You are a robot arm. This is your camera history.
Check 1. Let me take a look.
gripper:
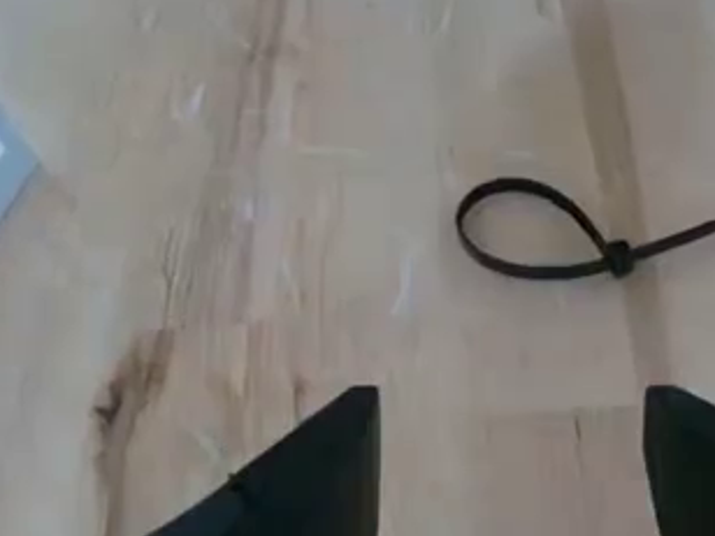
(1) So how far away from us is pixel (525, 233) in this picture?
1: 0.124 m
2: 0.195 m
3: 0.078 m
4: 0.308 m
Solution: 2
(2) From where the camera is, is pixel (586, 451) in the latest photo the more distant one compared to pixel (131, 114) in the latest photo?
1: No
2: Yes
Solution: 1
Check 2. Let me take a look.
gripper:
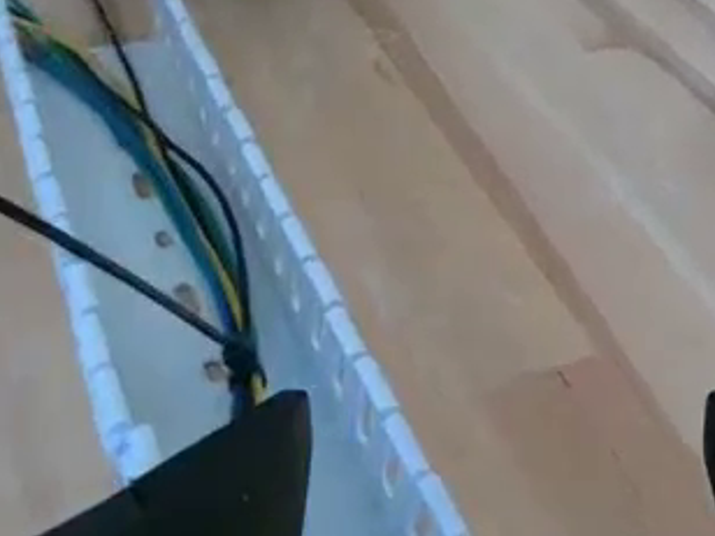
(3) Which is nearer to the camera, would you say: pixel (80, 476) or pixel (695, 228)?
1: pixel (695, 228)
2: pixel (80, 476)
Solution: 2
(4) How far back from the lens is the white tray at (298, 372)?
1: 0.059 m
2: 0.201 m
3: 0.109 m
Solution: 2
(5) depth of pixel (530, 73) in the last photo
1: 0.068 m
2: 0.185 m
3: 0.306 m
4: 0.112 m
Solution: 3
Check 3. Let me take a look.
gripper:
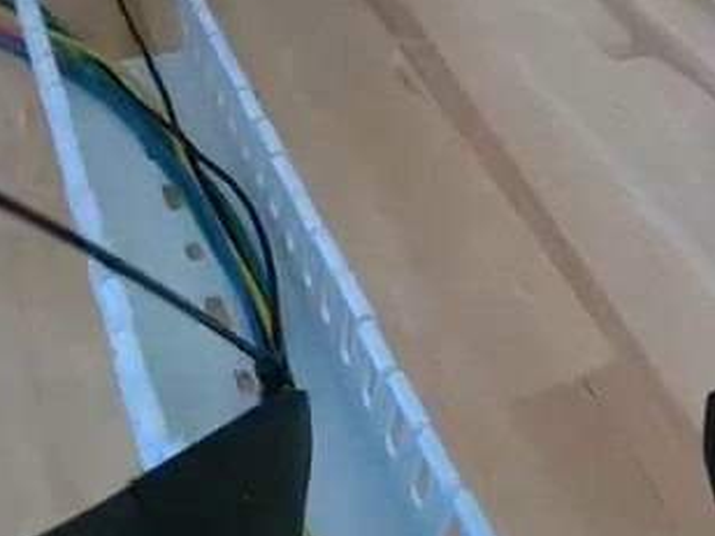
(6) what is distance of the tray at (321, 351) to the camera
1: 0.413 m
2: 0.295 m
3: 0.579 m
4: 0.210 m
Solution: 4
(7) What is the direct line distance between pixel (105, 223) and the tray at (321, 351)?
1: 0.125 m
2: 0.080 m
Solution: 2
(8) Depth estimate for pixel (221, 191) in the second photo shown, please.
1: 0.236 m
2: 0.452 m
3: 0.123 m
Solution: 1
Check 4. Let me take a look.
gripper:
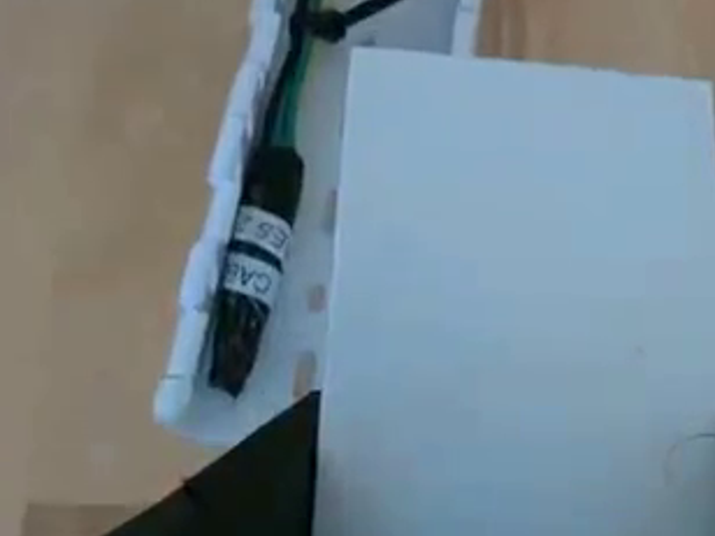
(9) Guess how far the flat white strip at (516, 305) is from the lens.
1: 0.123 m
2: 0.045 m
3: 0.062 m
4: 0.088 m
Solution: 4
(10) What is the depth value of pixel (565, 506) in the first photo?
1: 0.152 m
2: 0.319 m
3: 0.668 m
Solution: 1
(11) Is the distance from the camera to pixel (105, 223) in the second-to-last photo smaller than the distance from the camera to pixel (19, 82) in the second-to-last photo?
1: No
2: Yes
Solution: 2
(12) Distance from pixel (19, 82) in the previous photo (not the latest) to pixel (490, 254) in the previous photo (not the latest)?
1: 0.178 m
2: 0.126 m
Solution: 1
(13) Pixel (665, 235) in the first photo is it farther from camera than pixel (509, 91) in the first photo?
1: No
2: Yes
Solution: 1
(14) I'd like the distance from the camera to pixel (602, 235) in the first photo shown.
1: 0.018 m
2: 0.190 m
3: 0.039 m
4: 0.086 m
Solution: 2
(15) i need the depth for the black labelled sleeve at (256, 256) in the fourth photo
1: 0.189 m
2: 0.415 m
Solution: 1
